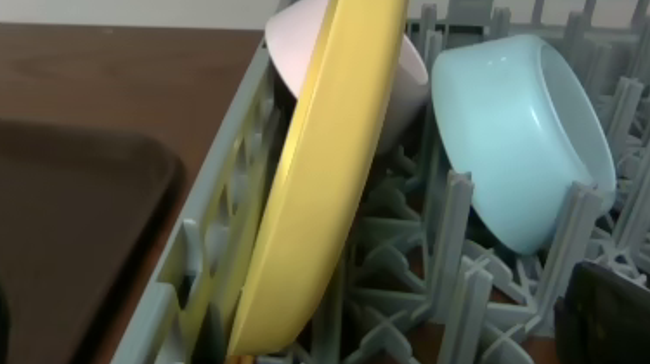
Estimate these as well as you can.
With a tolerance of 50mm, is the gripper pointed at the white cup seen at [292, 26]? Yes
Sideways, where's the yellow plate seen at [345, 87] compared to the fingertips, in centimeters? 2.0 to the right
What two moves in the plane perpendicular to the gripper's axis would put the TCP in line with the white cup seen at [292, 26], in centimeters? 0.9 to the right; 2.6 down
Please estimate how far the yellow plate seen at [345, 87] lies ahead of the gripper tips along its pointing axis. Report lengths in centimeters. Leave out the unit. 7.9
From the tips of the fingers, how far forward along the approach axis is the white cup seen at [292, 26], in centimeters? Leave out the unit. 26.5
